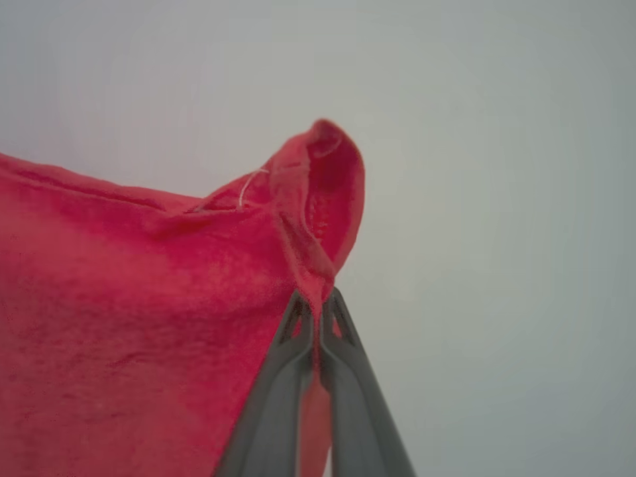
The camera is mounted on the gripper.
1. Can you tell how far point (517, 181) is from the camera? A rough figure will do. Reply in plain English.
Looking through the camera, point (517, 181) is about 23 centimeters away.
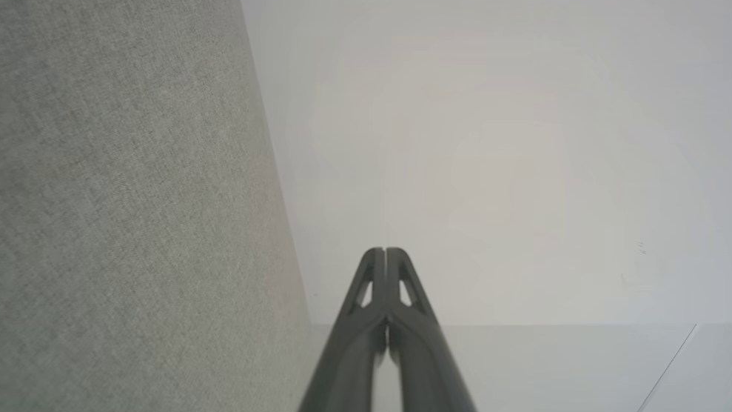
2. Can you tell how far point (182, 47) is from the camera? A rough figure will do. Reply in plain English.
Looking through the camera, point (182, 47) is about 23 centimeters away.
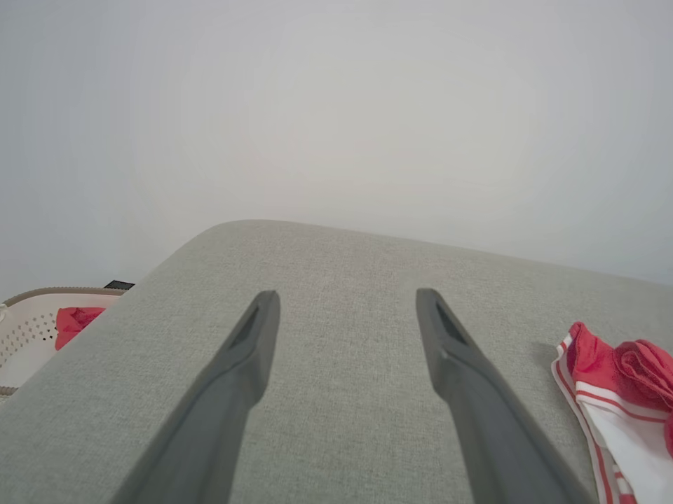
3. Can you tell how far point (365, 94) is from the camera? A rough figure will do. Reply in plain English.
Looking through the camera, point (365, 94) is about 57 centimeters away.
